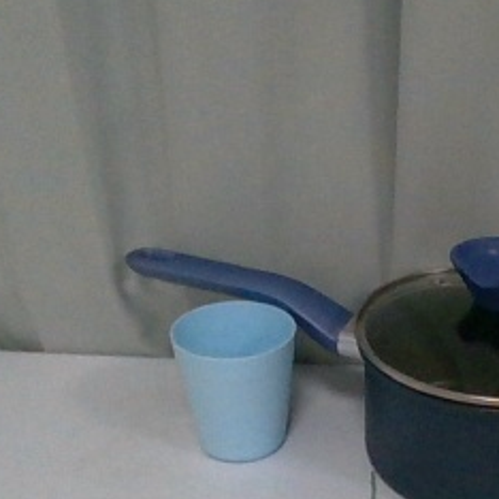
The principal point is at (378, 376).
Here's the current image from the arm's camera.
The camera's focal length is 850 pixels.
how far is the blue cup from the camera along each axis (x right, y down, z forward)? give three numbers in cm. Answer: (-9.2, -2.9, 56.3)
